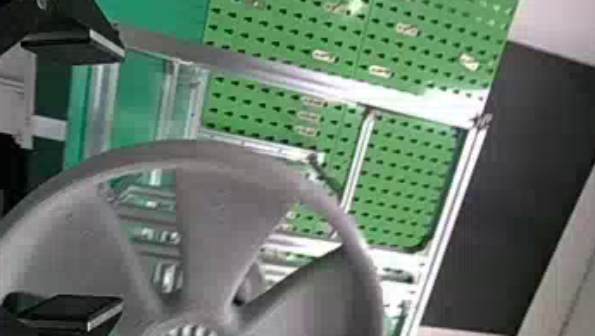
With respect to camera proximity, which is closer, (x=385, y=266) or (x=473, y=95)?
(x=385, y=266)

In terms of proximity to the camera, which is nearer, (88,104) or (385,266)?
(88,104)

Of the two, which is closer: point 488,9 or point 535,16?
point 488,9

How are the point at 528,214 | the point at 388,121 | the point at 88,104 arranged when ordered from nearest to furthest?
1. the point at 88,104
2. the point at 388,121
3. the point at 528,214

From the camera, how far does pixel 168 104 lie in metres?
0.759

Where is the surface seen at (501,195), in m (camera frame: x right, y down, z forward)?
(0.822, 0.112, 1.505)

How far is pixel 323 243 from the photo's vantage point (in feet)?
1.488

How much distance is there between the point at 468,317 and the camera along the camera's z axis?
163.4 centimetres

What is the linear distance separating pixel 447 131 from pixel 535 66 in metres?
0.432

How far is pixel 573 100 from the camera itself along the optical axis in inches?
57.26

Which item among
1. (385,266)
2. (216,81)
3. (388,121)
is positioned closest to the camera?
(385,266)

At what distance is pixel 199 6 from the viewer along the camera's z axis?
38.92 inches

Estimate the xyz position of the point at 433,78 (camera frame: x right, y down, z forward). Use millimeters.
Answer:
(468, -308, 1292)

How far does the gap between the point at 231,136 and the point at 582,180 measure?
1.444m

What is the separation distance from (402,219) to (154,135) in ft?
3.173

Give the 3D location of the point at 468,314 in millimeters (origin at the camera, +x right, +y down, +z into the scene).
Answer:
(755, 649, 1630)

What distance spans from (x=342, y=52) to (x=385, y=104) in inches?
33.54

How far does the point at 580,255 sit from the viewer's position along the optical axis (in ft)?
5.540

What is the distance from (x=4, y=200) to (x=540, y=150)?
194.8 centimetres

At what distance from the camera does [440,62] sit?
4.212 ft

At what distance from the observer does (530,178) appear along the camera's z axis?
1.507 metres

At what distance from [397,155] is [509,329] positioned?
106.3 centimetres

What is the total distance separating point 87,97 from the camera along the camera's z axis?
1.222 feet
